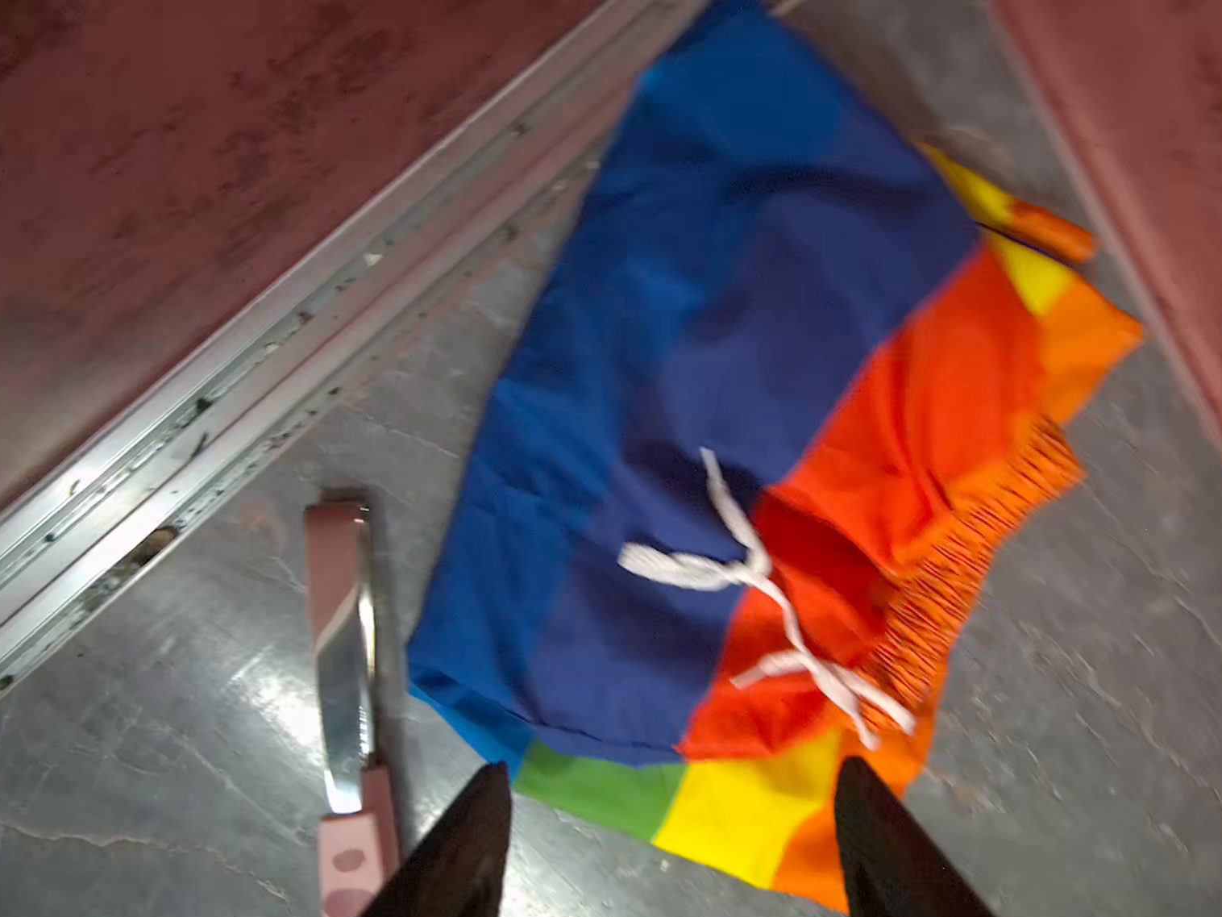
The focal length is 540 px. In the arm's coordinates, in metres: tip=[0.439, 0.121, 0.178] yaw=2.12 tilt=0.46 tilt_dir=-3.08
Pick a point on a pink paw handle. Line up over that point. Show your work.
Pink paw handle: pixel (354, 864)
Where the gripper would land: (598, 603)
Gap right in the image ≈ -0.094 m
Gap up in the image ≈ -0.098 m
Image right, in the arm's axes = (cos(yaw), sin(yaw)) = (cos(2.12), sin(2.12)) = (-0.522, 0.853)
Image up, in the arm's axes = (-sin(yaw), cos(yaw)) = (-0.853, -0.522)
Move = gap right · image right + gap up · image up = -0.094 · (-0.522, 0.853) + (-0.098) · (-0.853, -0.522) = (0.133, -0.029) m
Goal = tip + move = (0.439, 0.121) + (0.133, -0.029) = (0.572, 0.092) m
Length of the move = √(0.133² + (-0.029)²) = 0.136 m
Lined up to begin with (within 0.02 m)? 0.136 ≥ 0.02, so no
